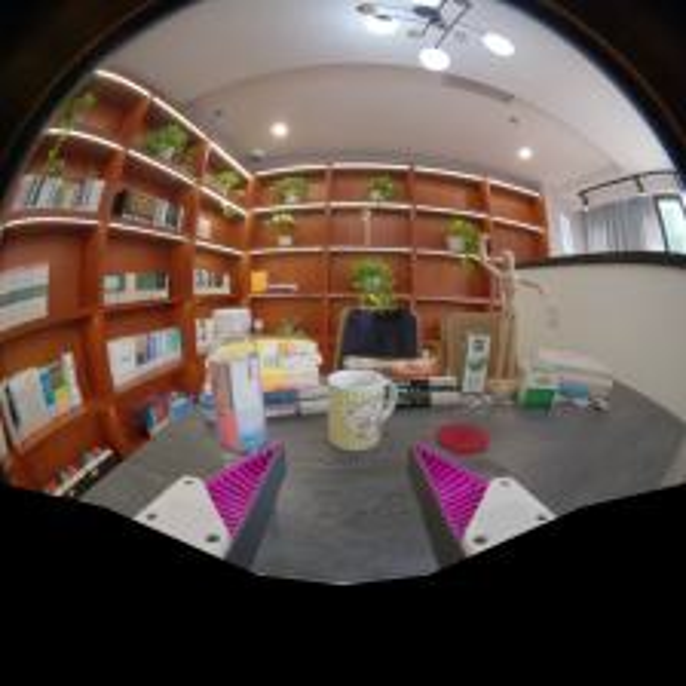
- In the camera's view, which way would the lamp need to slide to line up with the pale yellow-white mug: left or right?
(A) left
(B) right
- A
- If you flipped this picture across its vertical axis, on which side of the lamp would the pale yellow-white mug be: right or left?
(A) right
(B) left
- A
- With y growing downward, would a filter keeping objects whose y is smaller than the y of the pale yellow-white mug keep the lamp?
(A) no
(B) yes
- B
